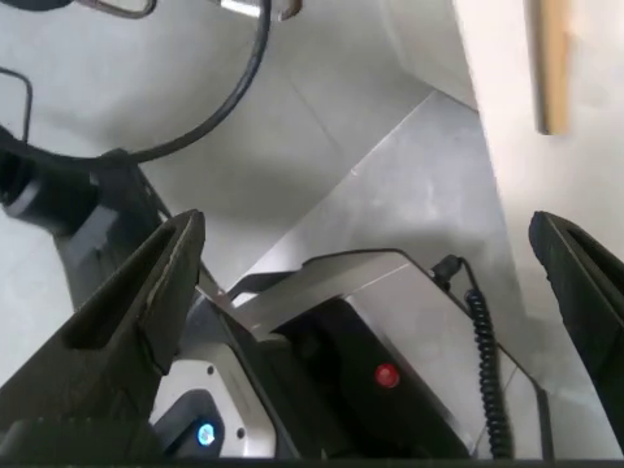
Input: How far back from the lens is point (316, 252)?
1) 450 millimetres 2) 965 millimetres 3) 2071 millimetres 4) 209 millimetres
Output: 2
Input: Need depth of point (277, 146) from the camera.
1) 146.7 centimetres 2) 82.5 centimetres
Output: 2
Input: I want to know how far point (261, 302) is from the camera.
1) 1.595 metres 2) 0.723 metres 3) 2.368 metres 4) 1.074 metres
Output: 2
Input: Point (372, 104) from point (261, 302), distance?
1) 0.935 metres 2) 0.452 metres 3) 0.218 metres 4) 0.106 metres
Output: 2
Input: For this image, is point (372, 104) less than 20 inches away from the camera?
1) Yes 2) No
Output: 2
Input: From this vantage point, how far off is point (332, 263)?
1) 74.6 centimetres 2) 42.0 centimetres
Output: 1
